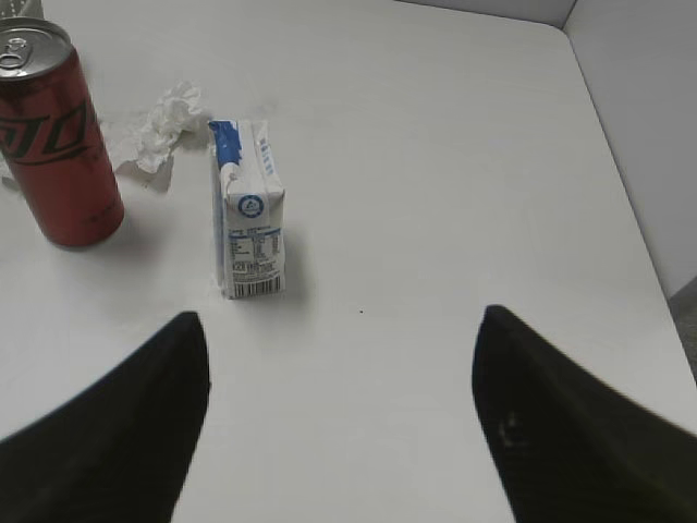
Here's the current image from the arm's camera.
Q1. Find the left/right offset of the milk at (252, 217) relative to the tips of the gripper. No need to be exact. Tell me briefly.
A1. 5 centimetres to the left, roughly.

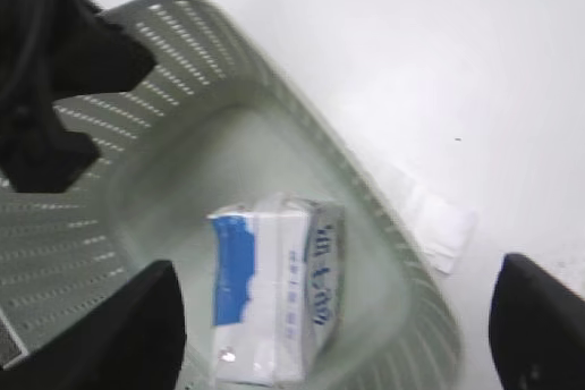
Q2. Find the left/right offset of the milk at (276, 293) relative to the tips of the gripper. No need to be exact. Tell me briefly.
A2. 3 centimetres to the left, roughly.

